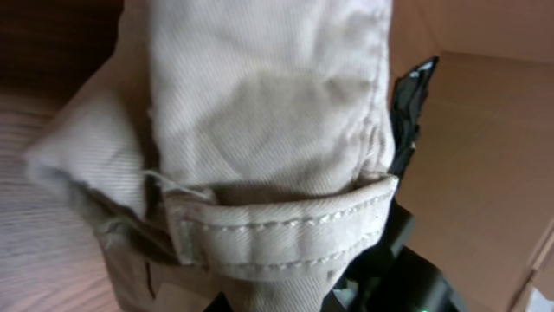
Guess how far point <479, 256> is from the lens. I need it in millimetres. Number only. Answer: 756
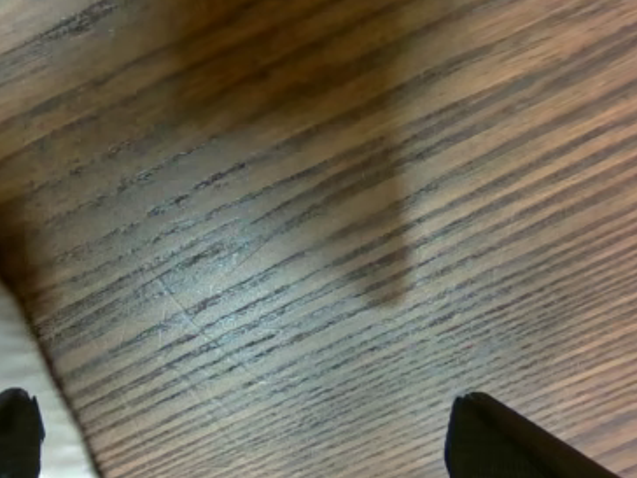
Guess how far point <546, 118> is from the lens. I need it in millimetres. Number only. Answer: 101
